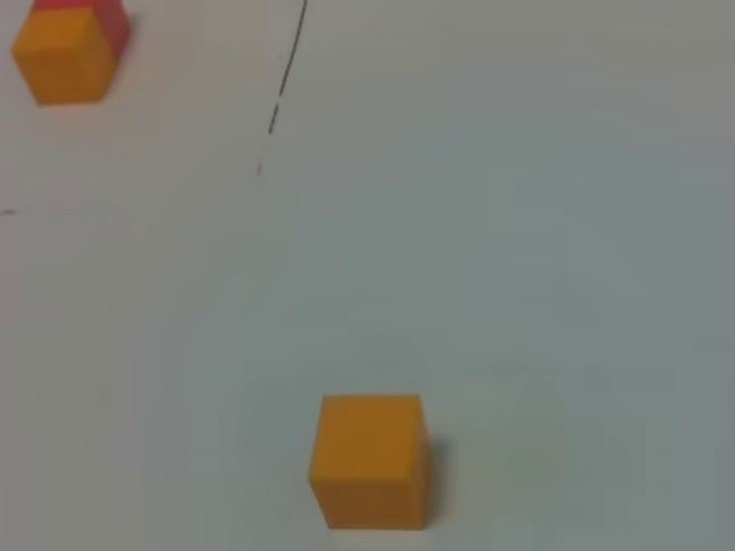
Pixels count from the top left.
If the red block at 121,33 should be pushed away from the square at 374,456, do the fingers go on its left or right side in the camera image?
Right

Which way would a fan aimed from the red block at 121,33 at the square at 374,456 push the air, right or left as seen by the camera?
Right

